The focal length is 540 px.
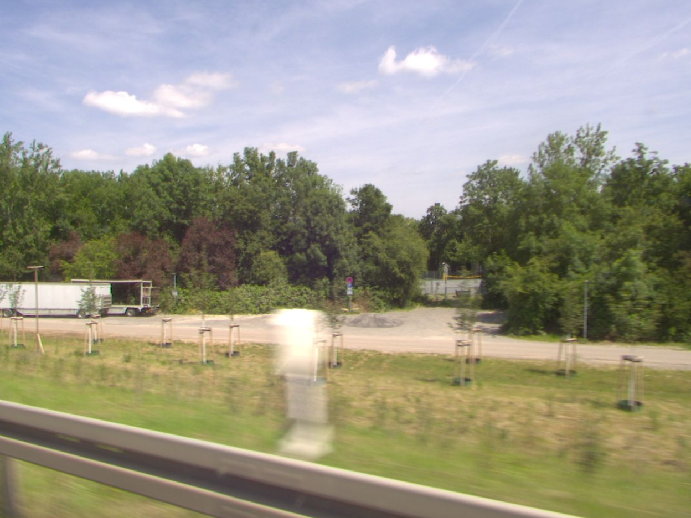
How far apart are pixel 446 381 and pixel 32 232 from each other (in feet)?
192

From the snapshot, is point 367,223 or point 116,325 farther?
point 367,223

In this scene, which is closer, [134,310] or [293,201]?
[134,310]

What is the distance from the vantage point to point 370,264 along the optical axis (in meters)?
64.1

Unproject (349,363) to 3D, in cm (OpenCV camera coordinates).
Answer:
(16, 566, 3066)

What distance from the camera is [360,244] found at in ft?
201

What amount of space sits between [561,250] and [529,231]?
560 centimetres

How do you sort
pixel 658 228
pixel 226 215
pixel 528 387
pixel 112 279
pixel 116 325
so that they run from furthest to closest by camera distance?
pixel 226 215, pixel 112 279, pixel 116 325, pixel 658 228, pixel 528 387

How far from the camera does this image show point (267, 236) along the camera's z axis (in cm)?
6121

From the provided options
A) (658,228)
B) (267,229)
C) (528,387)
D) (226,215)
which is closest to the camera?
(528,387)

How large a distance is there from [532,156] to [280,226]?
29049 millimetres

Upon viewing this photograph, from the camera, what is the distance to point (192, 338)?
1484 inches

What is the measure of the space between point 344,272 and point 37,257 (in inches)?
1491

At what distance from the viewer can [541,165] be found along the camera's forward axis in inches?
2259

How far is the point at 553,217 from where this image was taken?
151 ft

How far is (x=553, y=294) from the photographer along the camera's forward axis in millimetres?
39888

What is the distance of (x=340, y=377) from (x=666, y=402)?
41.0ft

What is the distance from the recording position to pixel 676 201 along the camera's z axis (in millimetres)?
47844

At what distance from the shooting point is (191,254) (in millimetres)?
57409

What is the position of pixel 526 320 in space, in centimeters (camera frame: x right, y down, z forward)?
(1281, 423, 3986)

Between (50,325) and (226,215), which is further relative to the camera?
(226,215)

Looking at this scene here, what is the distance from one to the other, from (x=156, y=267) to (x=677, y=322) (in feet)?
157

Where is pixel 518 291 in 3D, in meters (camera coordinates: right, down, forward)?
(11.81, 2.22, 38.37)
